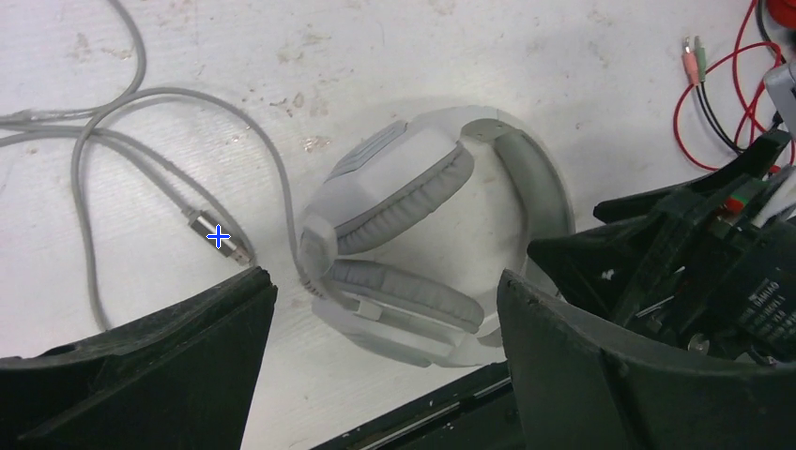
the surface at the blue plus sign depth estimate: 11 in
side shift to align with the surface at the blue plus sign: 5 in left
